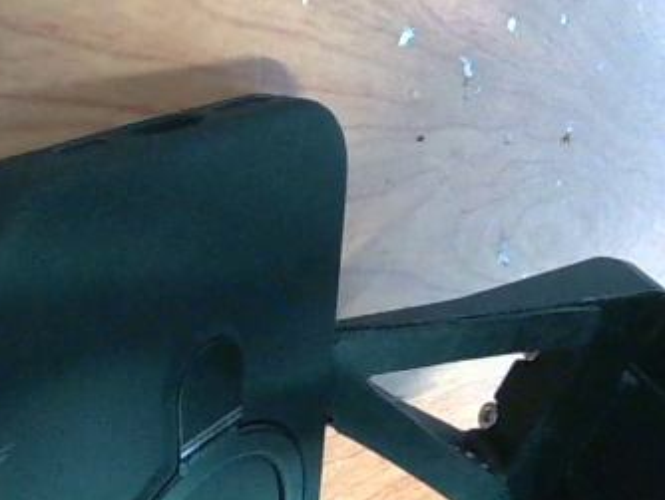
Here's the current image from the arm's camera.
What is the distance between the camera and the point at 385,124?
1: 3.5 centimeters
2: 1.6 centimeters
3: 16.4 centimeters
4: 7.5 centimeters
3
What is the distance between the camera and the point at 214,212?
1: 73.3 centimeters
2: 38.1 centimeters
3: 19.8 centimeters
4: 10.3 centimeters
4
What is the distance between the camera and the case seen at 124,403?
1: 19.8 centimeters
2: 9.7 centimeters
2
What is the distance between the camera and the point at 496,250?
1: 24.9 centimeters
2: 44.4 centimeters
1
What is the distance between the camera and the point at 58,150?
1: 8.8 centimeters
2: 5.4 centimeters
1
